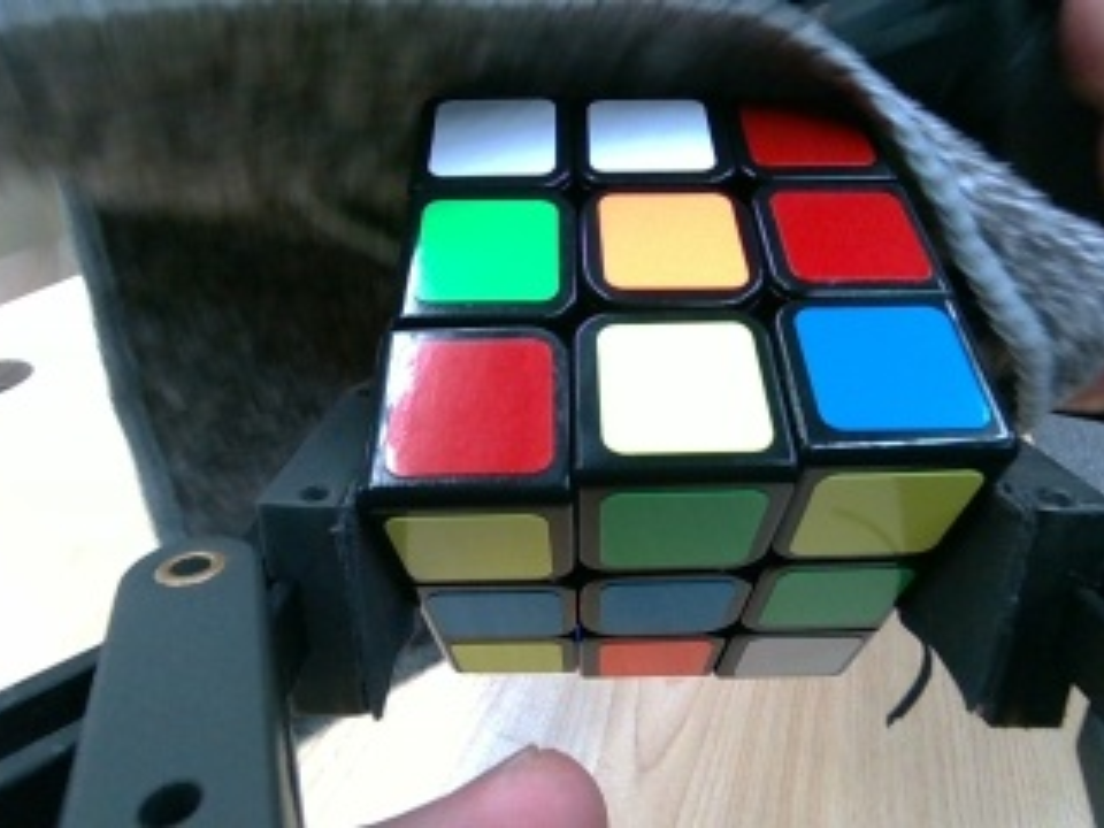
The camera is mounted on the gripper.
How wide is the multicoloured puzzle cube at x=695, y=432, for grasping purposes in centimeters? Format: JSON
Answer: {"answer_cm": 6.1}
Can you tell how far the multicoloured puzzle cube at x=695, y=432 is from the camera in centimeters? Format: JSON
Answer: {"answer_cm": 7.3}
